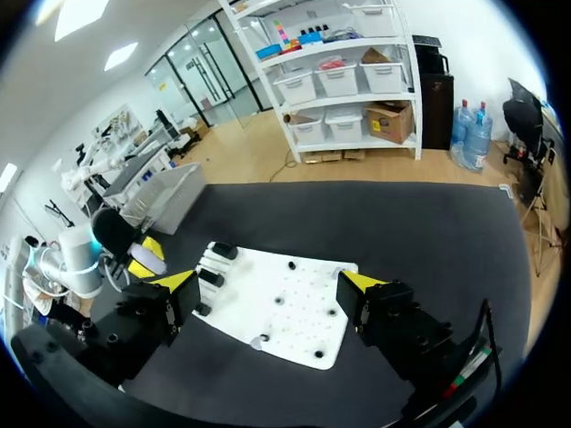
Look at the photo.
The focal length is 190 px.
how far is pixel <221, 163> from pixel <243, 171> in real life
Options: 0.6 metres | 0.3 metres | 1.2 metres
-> 0.6 metres
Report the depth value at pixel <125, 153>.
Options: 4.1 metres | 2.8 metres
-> 2.8 metres
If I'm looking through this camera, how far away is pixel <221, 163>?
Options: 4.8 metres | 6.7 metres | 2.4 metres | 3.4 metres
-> 2.4 metres
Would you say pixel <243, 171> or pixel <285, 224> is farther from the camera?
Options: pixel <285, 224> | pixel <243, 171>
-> pixel <243, 171>
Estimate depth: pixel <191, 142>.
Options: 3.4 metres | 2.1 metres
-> 3.4 metres
